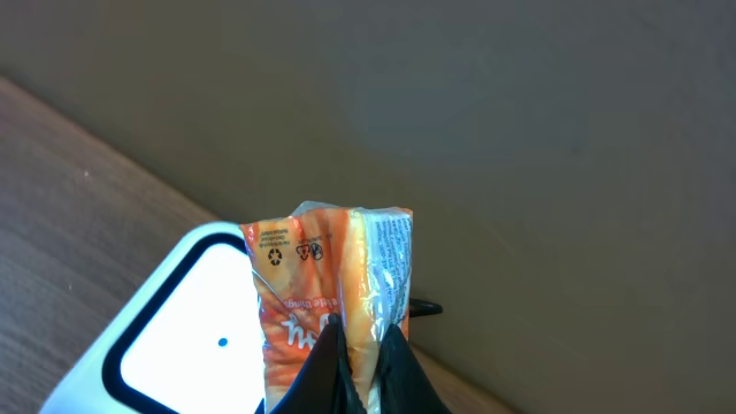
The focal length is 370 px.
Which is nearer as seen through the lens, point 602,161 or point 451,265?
point 602,161

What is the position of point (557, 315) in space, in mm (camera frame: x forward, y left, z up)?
(264, -137, -78)

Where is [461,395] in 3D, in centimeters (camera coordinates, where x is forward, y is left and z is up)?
(31.5, -8.2, -16.1)

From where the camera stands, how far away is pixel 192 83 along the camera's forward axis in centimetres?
25.6

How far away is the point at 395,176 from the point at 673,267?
0.17 m

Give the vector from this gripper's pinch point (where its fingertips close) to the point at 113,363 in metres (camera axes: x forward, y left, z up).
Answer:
(0.061, 0.106, -0.032)

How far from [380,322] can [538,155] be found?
160mm

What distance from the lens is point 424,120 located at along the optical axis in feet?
0.71

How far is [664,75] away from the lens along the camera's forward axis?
0.555 ft

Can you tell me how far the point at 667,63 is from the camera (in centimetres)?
16.6

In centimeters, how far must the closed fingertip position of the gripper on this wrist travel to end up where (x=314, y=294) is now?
2.1

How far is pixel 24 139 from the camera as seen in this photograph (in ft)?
0.89

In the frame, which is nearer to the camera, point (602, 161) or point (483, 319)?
point (602, 161)

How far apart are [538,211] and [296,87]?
16.7 cm

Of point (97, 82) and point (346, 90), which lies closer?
point (346, 90)

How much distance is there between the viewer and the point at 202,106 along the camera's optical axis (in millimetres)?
264

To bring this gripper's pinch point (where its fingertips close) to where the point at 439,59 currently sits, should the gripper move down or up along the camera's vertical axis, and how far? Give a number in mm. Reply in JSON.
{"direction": "up", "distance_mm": 112}

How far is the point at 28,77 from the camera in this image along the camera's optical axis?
0.30 m

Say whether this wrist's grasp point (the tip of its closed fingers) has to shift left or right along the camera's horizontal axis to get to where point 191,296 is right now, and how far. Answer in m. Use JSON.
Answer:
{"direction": "left", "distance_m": 0.083}

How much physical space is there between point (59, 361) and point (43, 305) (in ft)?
0.12

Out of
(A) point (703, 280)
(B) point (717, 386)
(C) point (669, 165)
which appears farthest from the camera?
(B) point (717, 386)

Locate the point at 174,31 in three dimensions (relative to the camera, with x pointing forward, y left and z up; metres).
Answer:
(0.239, 0.123, 0.112)

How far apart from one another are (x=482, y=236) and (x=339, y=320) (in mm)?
177

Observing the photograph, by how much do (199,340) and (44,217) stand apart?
163 mm

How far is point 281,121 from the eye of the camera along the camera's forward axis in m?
0.25

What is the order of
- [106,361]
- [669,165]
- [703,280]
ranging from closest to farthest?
[106,361] < [669,165] < [703,280]

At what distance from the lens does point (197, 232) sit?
194 mm
